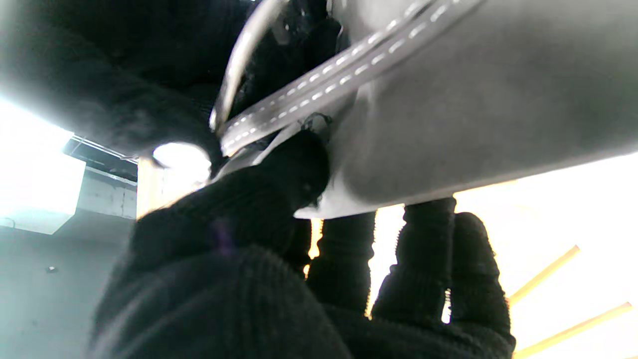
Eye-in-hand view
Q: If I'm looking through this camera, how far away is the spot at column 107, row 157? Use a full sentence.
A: The camera is separated from the spot at column 107, row 157 by 252.1 centimetres.
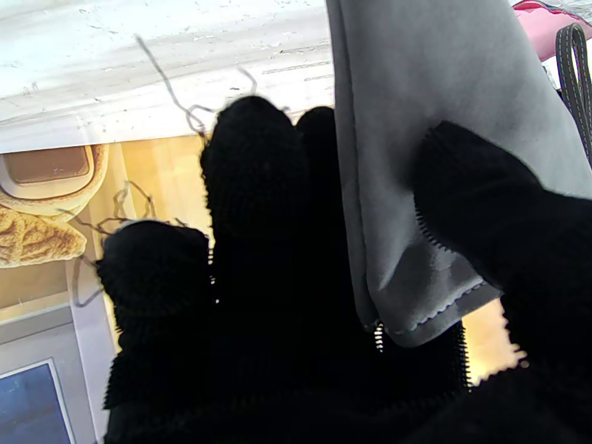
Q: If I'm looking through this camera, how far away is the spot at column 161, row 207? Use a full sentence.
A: The camera is separated from the spot at column 161, row 207 by 51.0 centimetres.
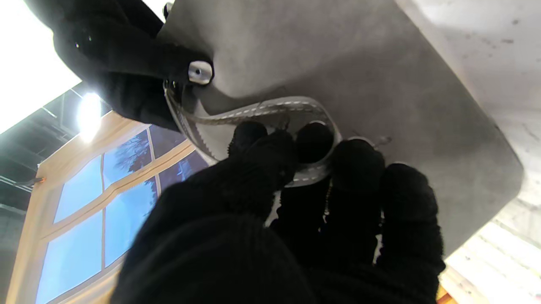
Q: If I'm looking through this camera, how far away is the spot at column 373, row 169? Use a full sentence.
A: The camera is separated from the spot at column 373, row 169 by 9.6 centimetres.
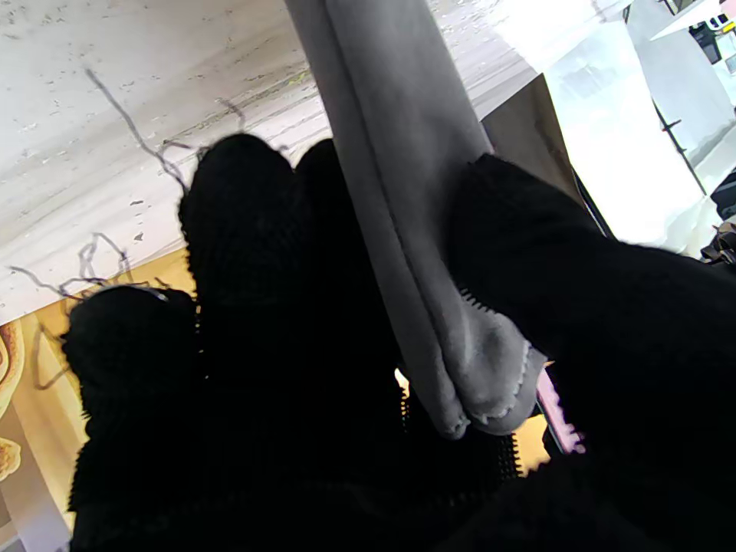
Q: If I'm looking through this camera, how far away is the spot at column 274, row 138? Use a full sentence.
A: The camera is separated from the spot at column 274, row 138 by 39.2 centimetres.
